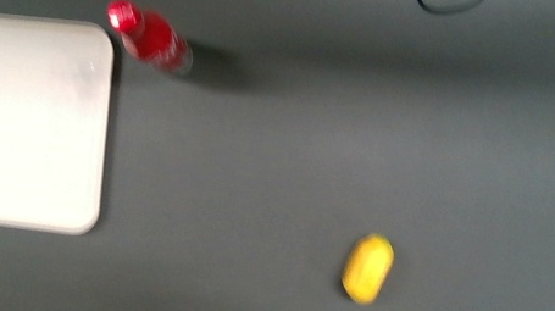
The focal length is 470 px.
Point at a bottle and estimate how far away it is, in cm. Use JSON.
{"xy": [151, 40], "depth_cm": 46.5}
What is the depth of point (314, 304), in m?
0.60
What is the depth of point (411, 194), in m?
0.59
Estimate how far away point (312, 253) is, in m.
0.60
